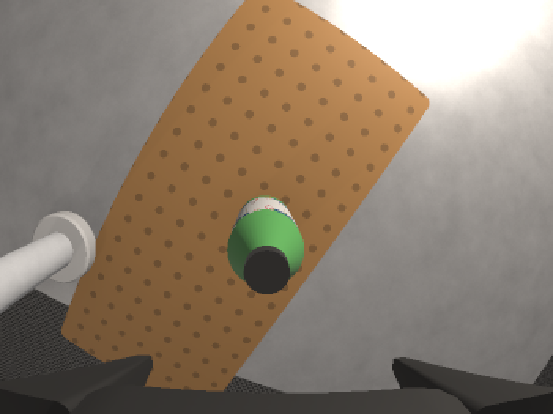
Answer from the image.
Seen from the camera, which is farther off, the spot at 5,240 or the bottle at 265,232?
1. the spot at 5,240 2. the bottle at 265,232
1. the spot at 5,240
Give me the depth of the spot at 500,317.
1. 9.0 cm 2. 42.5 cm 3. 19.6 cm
2. 42.5 cm
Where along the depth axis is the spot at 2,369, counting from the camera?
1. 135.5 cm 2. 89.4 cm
1. 135.5 cm
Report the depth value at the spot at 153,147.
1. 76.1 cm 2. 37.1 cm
2. 37.1 cm
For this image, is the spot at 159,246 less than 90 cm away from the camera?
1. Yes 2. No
1. Yes
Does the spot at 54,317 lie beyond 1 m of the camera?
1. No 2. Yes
2. Yes
